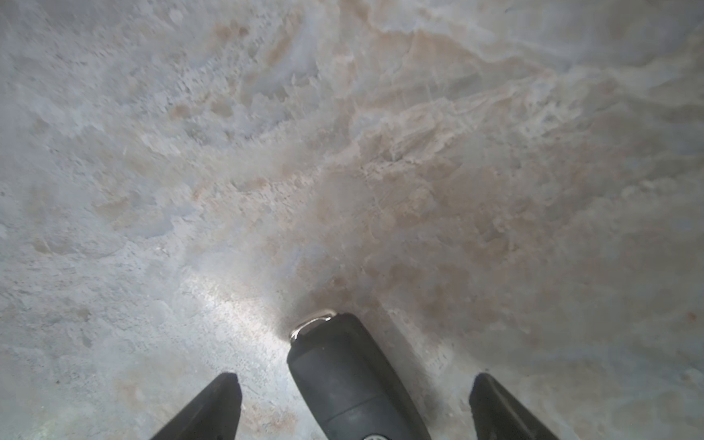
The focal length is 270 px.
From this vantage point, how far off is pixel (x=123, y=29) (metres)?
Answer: 0.116 m
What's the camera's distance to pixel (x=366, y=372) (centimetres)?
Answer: 10.0 cm
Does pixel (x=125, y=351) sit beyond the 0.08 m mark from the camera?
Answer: yes
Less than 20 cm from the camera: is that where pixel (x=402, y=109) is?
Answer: yes
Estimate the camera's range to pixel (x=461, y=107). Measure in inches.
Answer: 4.0 in
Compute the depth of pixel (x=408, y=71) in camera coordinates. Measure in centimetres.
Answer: 10.3 cm
